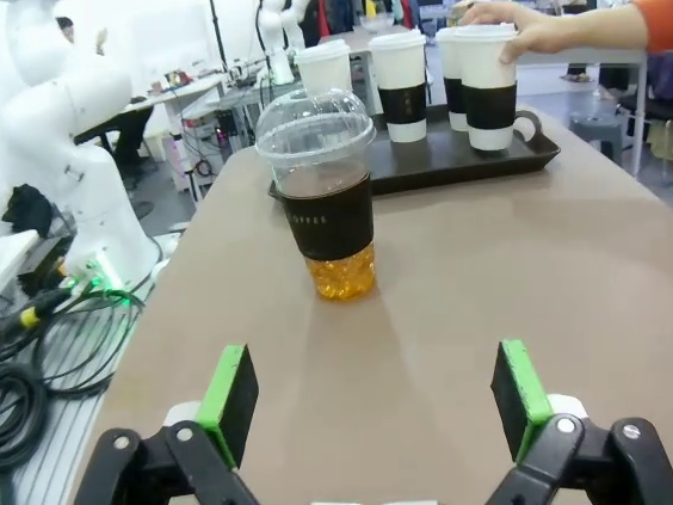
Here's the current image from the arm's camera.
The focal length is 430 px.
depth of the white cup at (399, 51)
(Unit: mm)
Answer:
about 601 millimetres
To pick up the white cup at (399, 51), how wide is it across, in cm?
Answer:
about 7.0 centimetres
